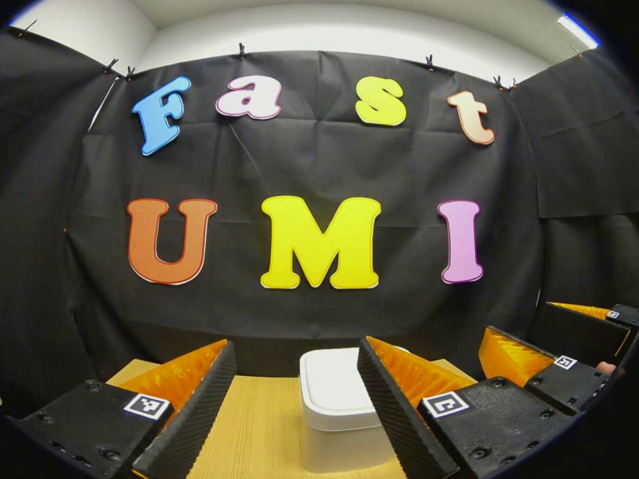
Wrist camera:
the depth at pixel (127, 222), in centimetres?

58.5 cm

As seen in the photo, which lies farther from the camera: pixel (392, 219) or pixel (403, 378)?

Pixel (392, 219)

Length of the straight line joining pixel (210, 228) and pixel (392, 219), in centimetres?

51.2 cm

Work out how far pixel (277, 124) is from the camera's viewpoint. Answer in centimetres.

67.4 cm

